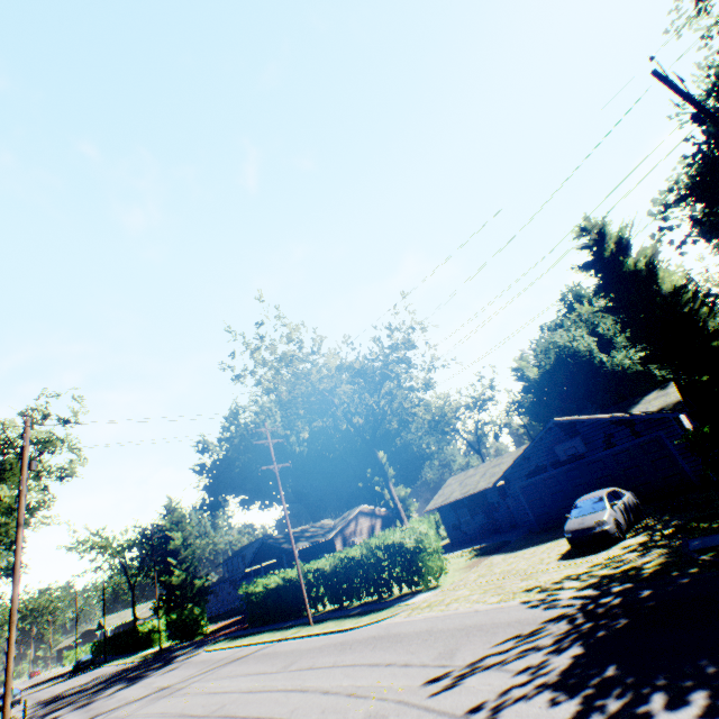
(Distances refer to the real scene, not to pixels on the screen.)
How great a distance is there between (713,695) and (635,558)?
7.44 meters

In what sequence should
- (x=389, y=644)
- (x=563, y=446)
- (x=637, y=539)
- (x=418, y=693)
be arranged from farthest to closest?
(x=563, y=446)
(x=637, y=539)
(x=389, y=644)
(x=418, y=693)

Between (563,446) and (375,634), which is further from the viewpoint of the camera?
(563,446)

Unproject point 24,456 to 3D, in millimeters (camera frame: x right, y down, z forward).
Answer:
(-13599, 3941, 14578)

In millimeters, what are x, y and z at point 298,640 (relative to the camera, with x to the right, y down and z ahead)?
(-2999, 13785, 17609)

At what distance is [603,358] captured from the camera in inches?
1906

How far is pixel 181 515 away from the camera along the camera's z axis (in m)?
55.2

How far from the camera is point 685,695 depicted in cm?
490

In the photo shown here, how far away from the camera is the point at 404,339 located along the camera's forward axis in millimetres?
42281

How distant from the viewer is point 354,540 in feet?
168

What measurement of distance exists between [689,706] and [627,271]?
37427mm

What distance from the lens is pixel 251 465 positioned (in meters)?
66.2

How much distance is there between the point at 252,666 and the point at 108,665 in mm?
44095

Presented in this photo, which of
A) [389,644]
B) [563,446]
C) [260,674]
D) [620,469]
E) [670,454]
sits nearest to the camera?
[389,644]

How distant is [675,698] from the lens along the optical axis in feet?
16.2

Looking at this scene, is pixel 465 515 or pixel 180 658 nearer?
pixel 180 658

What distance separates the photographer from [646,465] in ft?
64.1

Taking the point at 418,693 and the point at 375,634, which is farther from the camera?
the point at 375,634

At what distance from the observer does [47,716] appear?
76.8 feet

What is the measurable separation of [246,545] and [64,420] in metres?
58.3

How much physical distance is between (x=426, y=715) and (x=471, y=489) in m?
26.3

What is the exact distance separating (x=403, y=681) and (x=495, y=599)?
4.93 m

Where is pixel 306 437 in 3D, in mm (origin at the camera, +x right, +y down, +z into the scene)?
(-8776, 12841, 59125)
